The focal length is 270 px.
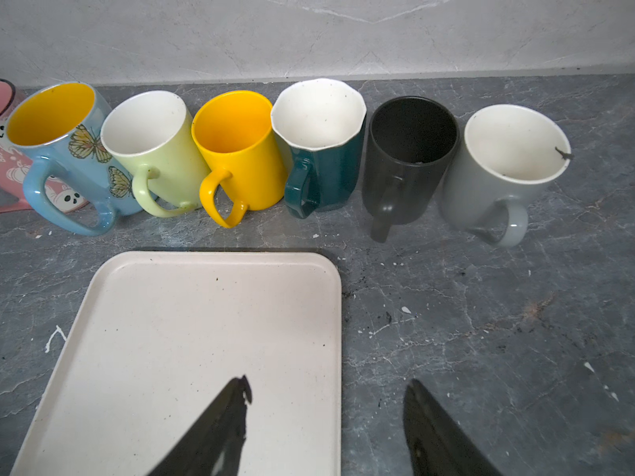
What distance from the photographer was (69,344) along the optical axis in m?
0.269

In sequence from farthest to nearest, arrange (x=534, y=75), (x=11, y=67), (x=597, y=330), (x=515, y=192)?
(x=11, y=67), (x=534, y=75), (x=597, y=330), (x=515, y=192)

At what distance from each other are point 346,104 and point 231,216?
162 mm

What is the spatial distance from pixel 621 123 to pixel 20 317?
0.760 meters

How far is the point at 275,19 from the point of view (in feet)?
1.291

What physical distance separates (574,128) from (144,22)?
627 mm

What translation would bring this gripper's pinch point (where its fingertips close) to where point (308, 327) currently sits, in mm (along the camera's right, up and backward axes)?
(-11, -32, -169)

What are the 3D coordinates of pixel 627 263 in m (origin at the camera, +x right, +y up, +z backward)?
(0.319, -0.025, -0.266)

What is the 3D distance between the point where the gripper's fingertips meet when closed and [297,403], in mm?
167

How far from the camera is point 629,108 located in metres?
0.352

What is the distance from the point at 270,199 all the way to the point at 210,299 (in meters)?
0.120

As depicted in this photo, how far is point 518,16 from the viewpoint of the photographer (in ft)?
1.207

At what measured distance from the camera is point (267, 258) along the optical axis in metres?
0.294

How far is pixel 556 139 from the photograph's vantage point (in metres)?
0.216

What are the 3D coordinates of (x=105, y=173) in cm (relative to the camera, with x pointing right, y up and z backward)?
(-22.0, 6.3, -28.4)

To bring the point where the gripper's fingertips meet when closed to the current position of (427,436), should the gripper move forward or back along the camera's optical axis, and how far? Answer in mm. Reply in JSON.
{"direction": "back", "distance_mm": 24}

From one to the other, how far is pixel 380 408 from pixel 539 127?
0.268 m

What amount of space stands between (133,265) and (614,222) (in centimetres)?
53.9

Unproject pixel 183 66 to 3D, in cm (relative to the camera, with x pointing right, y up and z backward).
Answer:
(-22.8, 27.4, -46.3)

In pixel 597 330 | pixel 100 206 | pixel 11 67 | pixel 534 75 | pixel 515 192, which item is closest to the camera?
pixel 515 192

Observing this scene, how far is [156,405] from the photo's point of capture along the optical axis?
0.809 ft

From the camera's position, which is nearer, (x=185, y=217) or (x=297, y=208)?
(x=297, y=208)

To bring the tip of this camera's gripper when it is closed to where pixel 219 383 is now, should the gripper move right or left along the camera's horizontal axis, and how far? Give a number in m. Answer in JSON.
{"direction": "left", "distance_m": 0.092}

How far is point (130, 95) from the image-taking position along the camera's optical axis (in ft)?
1.474

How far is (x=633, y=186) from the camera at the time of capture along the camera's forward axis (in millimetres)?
302

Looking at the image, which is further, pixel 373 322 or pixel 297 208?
pixel 373 322

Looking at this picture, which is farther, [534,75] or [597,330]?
[534,75]
